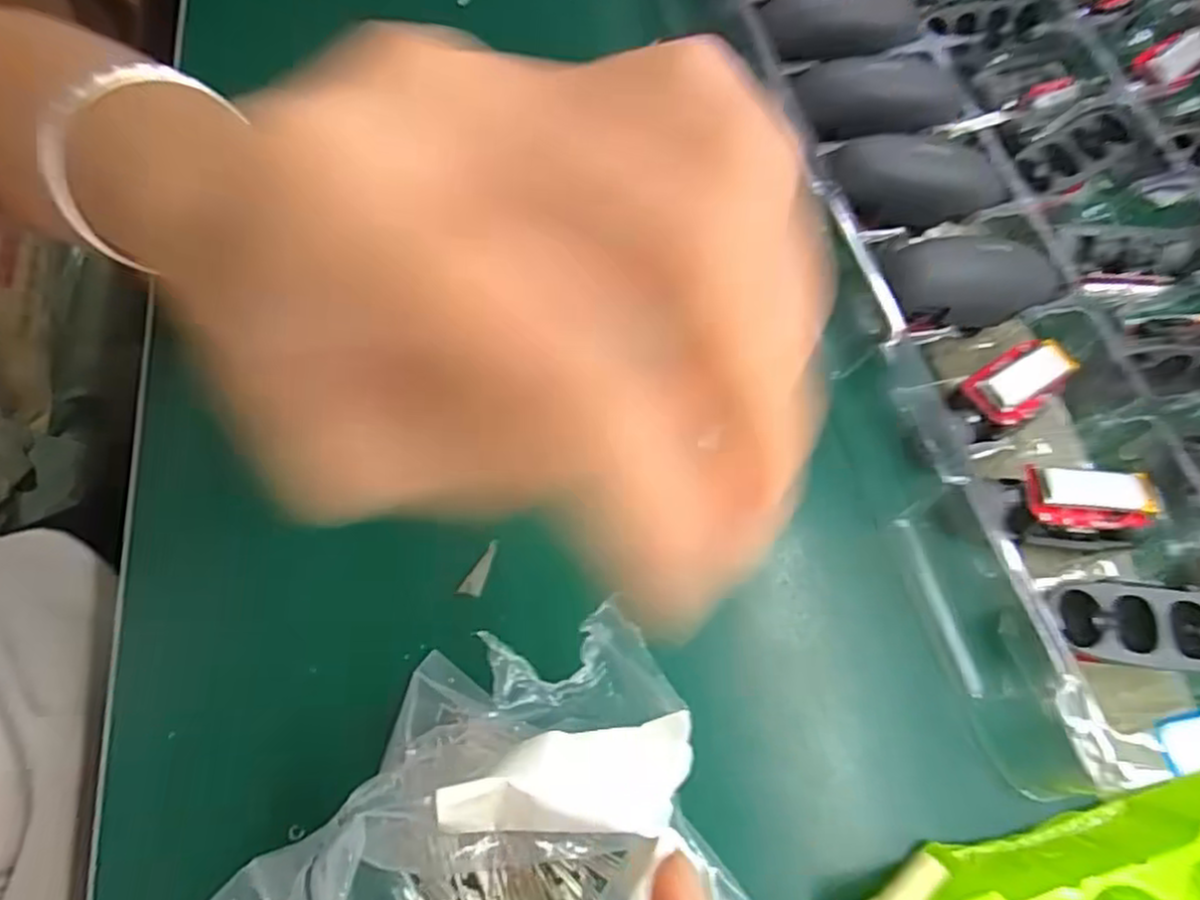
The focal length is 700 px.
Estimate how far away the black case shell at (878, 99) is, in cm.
27.2
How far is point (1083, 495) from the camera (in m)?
0.219
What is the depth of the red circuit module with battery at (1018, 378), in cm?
24.0
